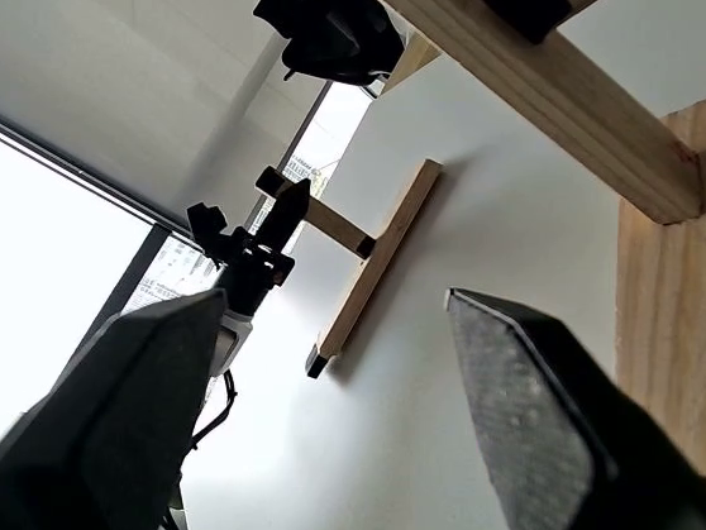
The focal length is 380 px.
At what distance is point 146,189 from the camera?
1.366 m

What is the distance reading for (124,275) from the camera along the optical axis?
1.358 metres

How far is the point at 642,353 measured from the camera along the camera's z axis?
0.508ft

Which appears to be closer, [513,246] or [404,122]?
[513,246]

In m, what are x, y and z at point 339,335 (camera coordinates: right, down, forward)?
(-0.013, 0.066, 0.357)

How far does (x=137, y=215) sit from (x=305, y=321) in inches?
46.38

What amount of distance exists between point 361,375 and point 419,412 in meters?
0.079

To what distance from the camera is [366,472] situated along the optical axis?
10.29 inches

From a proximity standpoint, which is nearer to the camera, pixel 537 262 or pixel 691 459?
pixel 691 459

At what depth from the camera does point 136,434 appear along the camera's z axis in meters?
0.061

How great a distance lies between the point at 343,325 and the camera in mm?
358

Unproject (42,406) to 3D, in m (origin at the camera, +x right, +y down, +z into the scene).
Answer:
(-0.045, 0.020, 0.053)

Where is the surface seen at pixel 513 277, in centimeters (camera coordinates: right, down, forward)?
(10.1, 0.8, 24.9)

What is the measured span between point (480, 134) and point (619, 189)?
0.219 metres

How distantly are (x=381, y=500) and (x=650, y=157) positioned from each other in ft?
0.752

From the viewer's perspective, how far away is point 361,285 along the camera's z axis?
0.365m

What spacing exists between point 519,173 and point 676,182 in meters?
0.139

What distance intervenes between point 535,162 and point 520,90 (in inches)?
5.92

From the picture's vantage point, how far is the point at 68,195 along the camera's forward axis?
4.169ft

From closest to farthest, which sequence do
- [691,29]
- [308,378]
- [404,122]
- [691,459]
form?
[691,459]
[691,29]
[308,378]
[404,122]

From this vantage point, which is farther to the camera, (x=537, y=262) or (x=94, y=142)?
(x=94, y=142)

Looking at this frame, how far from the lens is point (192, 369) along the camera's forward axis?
80mm

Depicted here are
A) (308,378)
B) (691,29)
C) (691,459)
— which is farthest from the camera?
(308,378)
